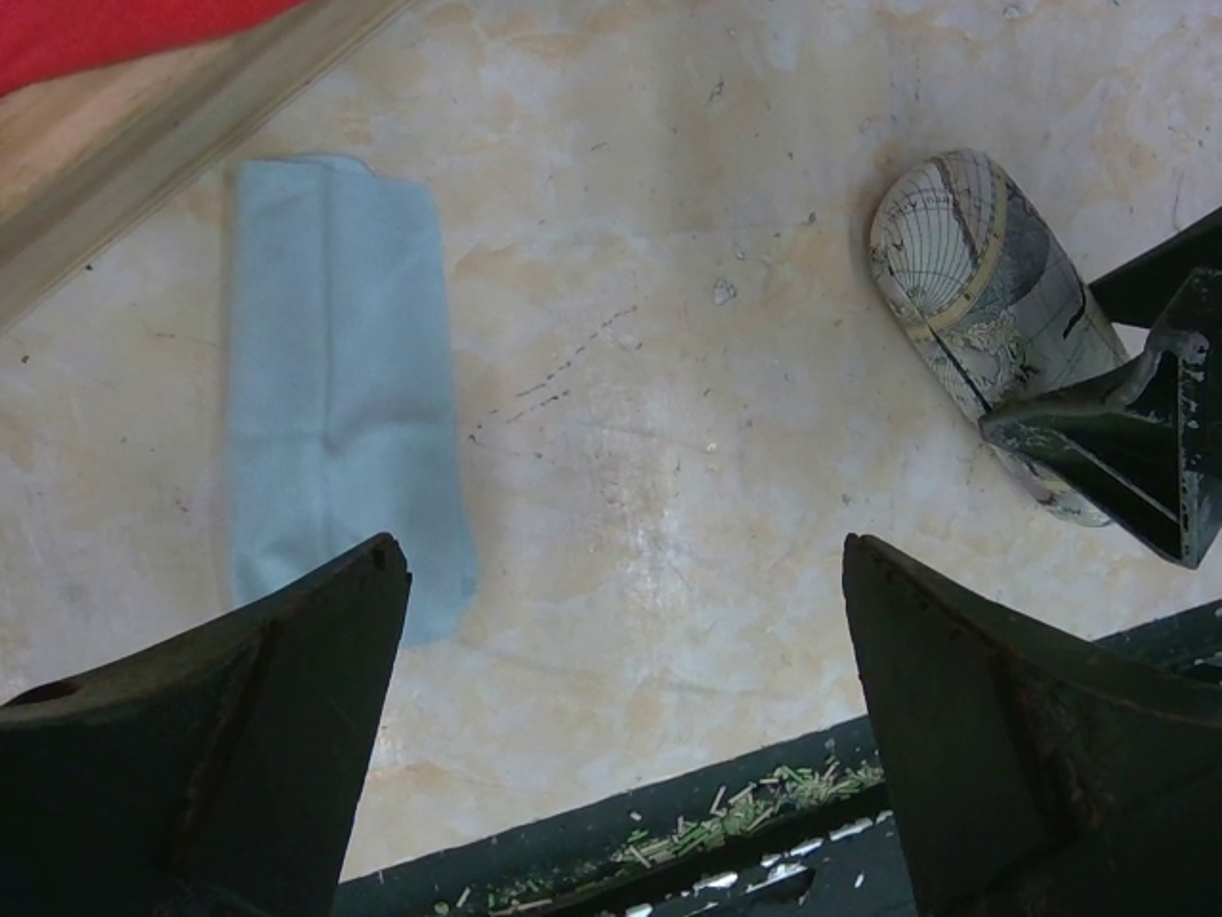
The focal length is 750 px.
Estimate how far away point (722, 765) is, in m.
0.281
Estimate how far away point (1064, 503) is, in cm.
29.5
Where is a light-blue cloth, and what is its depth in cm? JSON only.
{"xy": [340, 447], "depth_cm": 21.1}
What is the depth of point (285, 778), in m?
0.097
